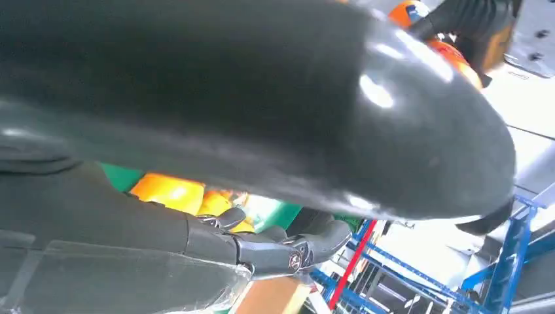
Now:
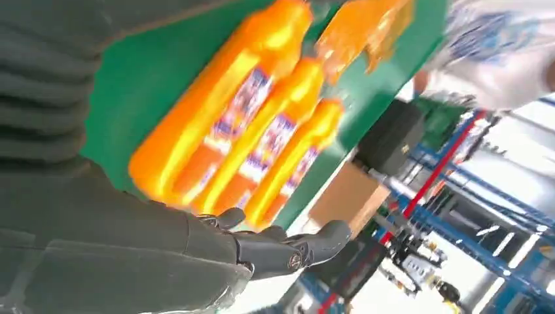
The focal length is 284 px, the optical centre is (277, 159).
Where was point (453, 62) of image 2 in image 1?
hidden
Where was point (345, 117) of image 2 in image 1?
[261, 224]
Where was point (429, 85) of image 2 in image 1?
hidden
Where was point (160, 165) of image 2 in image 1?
out of view
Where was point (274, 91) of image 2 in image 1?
hidden
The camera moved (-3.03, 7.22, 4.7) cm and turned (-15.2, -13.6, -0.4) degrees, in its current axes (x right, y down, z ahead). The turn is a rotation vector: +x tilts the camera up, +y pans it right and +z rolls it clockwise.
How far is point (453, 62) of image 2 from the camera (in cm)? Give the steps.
Match in image 1: hidden, so can't triangulate
Depth ≈ 95.1 cm
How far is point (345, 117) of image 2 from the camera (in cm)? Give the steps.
Match in image 1: (261, 224)
Lens distortion: small
Corrected for the turn = (261, 224) rotated by (15.2, 13.6, 0.4) degrees = (329, 148)
Shift in y = 148 − 117 = 31 px
Pixels from centre = 148 − 159 = -11 px
Depth = (focal length × move down − pixels from centre × move ahead) / shift = (284 × 7.22 − (-11) × 4.7) / 31 = (2050.48 − (-51.7)) / 31 = 2102.18 / 31 = 67.8 cm
